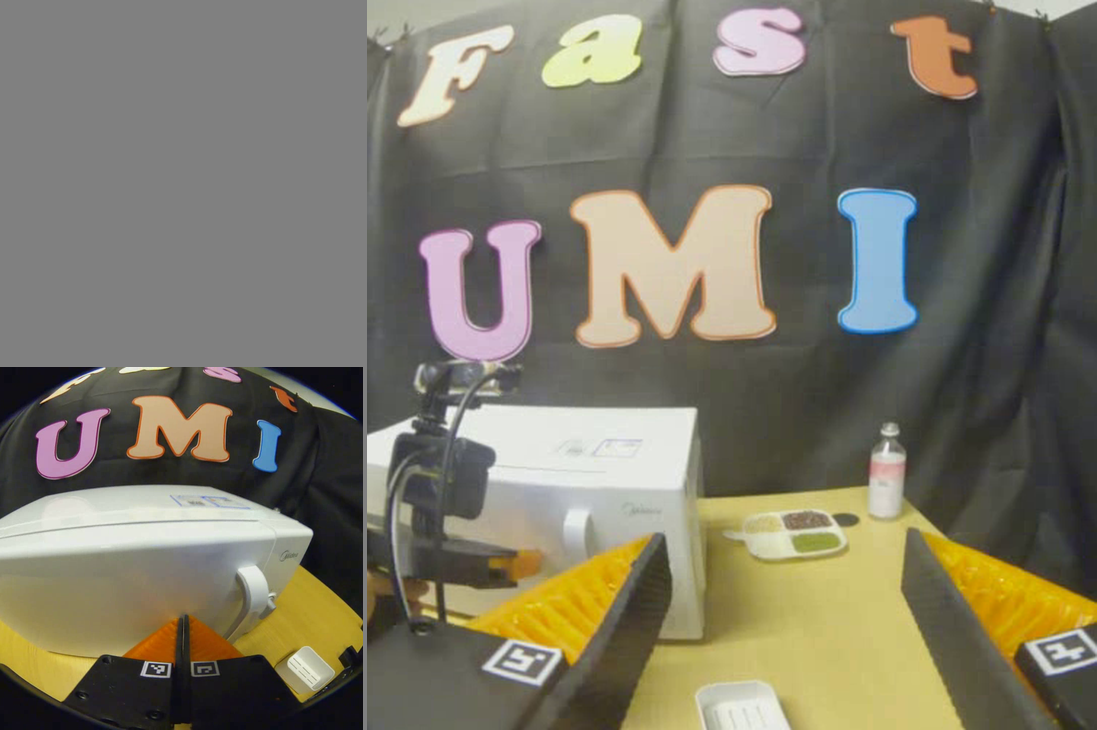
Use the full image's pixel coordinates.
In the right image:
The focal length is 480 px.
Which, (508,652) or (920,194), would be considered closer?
(508,652)

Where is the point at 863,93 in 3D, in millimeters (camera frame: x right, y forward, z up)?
(256, 771, 631)

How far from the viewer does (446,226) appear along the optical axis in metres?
0.76

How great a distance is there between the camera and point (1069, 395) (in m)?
0.75

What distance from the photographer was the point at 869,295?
33.49 inches

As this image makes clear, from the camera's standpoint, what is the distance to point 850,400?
89.6cm

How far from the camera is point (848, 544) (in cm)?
69.5

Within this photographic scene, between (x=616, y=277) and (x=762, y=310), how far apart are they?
28.3cm

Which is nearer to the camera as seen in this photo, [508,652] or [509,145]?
[508,652]

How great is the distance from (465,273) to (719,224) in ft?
1.69

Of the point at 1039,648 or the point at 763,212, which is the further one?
the point at 763,212

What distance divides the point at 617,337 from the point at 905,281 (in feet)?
1.86

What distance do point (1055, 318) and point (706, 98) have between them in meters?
0.89

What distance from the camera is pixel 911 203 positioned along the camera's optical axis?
81.2 cm

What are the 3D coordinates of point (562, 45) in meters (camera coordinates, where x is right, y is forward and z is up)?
(-0.400, 0.730, 0.775)

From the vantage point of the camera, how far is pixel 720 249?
2.746ft

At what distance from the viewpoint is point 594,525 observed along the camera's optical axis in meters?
0.42
